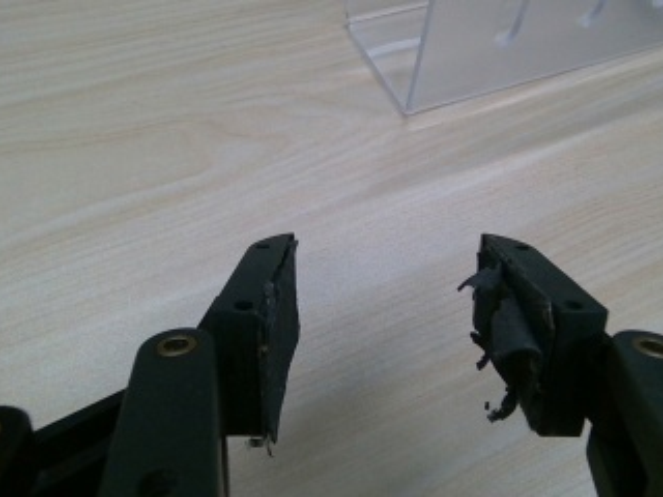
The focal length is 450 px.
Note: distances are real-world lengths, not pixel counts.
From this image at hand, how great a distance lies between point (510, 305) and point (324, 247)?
3.17 inches

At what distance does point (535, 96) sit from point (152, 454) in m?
0.206

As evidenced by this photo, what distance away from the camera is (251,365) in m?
0.074

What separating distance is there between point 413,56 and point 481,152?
0.060 metres

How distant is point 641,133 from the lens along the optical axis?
0.187 metres

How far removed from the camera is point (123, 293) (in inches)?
5.84

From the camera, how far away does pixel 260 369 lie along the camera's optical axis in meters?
0.074

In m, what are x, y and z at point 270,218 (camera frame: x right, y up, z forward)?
(-0.022, 0.011, 0.164)

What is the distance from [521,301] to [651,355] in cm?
2.4

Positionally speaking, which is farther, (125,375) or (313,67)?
(313,67)

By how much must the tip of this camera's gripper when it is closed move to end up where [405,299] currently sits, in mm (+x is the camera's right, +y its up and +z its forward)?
(10, -9, 35)

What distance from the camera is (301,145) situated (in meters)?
0.180

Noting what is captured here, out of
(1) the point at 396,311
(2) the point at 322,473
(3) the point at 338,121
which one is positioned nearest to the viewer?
(2) the point at 322,473

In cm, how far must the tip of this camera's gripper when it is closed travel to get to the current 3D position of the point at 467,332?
4.6

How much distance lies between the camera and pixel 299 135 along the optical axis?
0.600ft

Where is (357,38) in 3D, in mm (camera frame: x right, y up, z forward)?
(12, 99, 211)

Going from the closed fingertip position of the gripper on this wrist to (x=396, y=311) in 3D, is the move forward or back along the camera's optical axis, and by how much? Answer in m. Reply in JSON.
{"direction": "forward", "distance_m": 0.033}

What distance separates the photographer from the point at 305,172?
17.4 cm

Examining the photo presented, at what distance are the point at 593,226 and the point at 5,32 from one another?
0.877ft

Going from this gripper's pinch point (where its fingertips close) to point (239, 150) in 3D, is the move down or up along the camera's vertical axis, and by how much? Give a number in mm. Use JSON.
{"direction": "up", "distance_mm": 46}

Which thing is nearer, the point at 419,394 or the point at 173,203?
the point at 419,394

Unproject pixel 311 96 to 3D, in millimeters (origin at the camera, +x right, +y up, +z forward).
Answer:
(-8, 66, 194)

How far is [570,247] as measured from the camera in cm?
15.9

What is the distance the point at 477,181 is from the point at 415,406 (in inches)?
3.55

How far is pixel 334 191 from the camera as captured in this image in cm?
17.0

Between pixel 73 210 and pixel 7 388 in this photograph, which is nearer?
pixel 7 388

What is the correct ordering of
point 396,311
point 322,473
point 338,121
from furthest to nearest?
point 338,121, point 396,311, point 322,473
